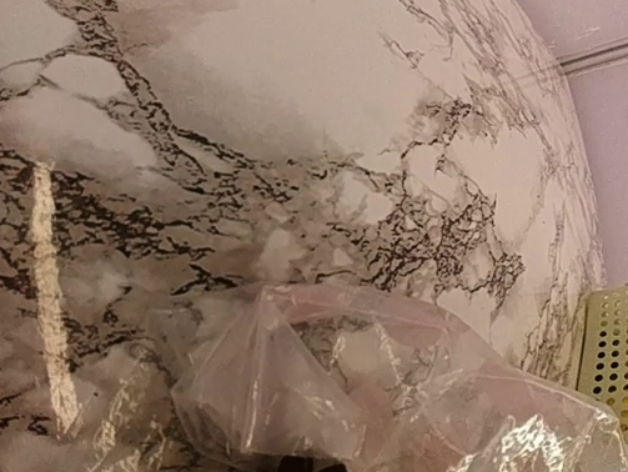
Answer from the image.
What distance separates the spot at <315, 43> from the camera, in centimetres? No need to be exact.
Approximately 13 cm.
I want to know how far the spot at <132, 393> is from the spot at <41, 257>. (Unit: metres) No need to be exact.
About 0.03 m.
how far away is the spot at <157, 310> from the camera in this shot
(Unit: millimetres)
Roughly 79 mm from the viewpoint.
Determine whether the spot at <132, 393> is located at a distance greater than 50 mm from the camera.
Yes
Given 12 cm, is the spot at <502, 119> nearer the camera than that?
No
